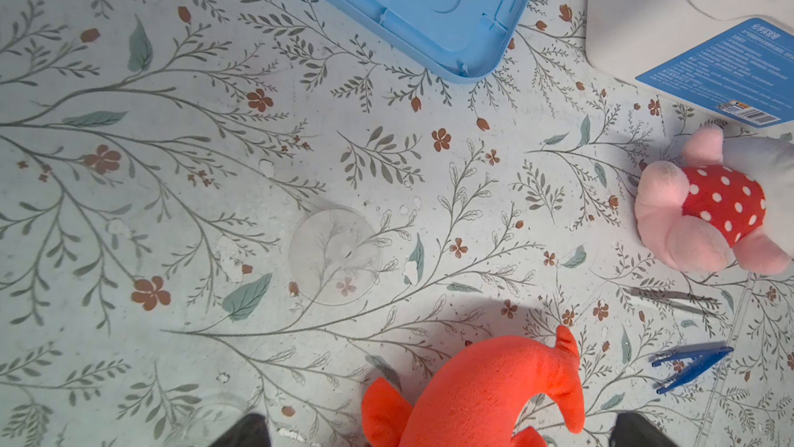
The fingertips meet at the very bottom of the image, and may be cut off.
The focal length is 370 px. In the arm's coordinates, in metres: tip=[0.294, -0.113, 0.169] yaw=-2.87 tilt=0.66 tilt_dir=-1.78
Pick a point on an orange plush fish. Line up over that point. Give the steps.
Orange plush fish: pixel (464, 411)
Spot straight below the gripper: (359, 332)
Error right in the image ≈ 0.053 m
Error up in the image ≈ -0.037 m
Image right, in the arm's axes = (cos(yaw), sin(yaw)) = (cos(-2.87), sin(-2.87)) = (-0.963, -0.268)
Image up, in the arm's axes = (-sin(yaw), cos(yaw)) = (0.268, -0.963)
Move = error right × image right + error up × image up = 0.053 × (-0.963, -0.268) + (-0.037) × (0.268, -0.963) = (-0.061, 0.021) m
Goal = tip + move = (0.294, -0.113) + (-0.061, 0.021) = (0.233, -0.092) m
Distance to move = √((-0.061)² + 0.021²) = 0.065 m
Lined up before the move (within 0.02 m)? 0.065 ≥ 0.02, so no
